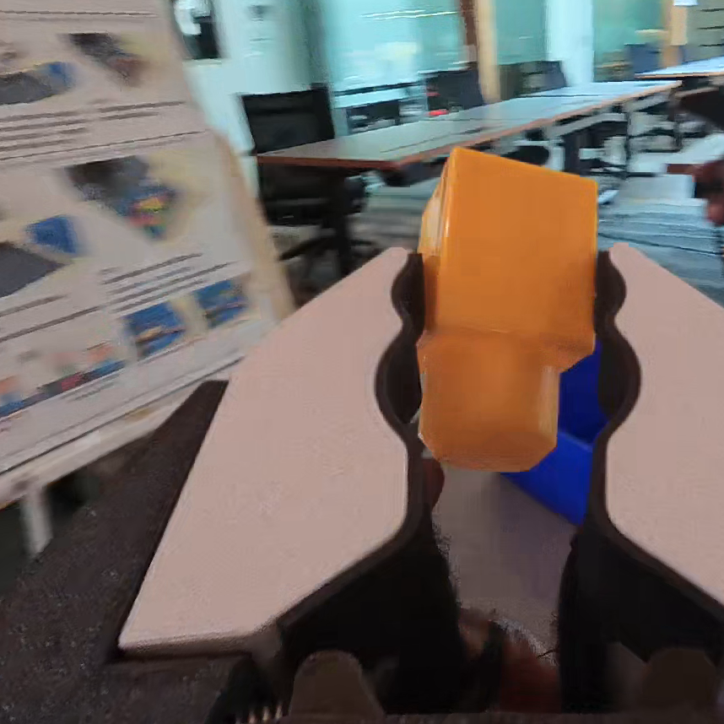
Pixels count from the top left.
1. Depth to point (x=187, y=434), please. I need it in cm. Write numbers in words.
nine centimetres
2. What's the camera depth reading for point (x=286, y=197)? I need it in cm. Write numbers in words.
three hundred fifty-eight centimetres
3. Tell me the distance between the camera and point (x=292, y=592). I need it in cm. Write numbers in words.
seven centimetres
4. What distance separates point (x=286, y=606) from point (x=658, y=610)? I need it in cm. Write numbers in words.
four centimetres
5. For this image, is the camera closer to point (x=615, y=258) or not, when compared with point (x=658, y=610)? Write 1 for yes and 0 for no.
0
6. Depth of point (x=286, y=606) from the viewer? I need it in cm. Write numbers in words.
seven centimetres
7. Depth reading at point (x=700, y=589)? I need it in cm. Write numbers in words.
six centimetres
